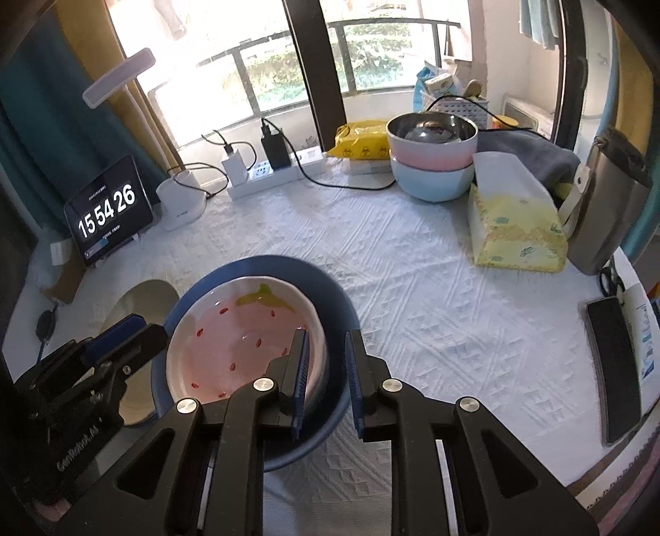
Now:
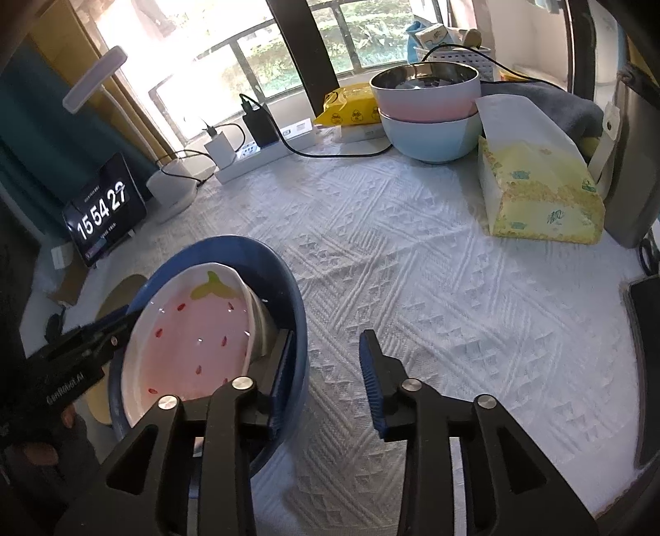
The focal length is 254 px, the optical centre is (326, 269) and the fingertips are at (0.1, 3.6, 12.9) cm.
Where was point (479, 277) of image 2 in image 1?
[465, 297]
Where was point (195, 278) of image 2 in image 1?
[243, 288]
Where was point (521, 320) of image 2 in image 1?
[497, 329]
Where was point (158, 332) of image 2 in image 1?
[199, 332]
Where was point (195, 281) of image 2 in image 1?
[243, 291]
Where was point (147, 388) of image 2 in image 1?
[190, 383]
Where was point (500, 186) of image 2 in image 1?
[485, 229]
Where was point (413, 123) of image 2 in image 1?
[418, 170]
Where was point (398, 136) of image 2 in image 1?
[404, 178]
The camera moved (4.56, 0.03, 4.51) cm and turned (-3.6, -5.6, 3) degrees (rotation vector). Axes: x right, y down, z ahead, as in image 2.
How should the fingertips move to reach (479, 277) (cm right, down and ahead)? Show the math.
In image 1: (465, 297)
Lens distortion: too large to triangulate
Estimated depth ≈ 16.8 cm
Right of the camera ≈ 11.7 cm
Down from the camera ≈ 0.6 cm
From the fingertips = (right, down, depth) − fingertips = (11.7, 0.6, 16.8) − (0.1, 3.6, 12.9) = (11.6, -3.0, 3.9) cm
Between the fingers? no
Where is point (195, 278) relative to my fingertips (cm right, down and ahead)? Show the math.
In image 1: (243, 288)
Lens distortion: too large to triangulate
Estimated depth ≈ 15.5 cm
Right of the camera ≈ -8.8 cm
Down from the camera ≈ 0.6 cm
From the fingertips = (right, down, depth) − fingertips = (-8.8, 0.6, 15.5) − (0.1, 3.6, 12.9) = (-8.9, -3.0, 2.6) cm
Between the fingers? no
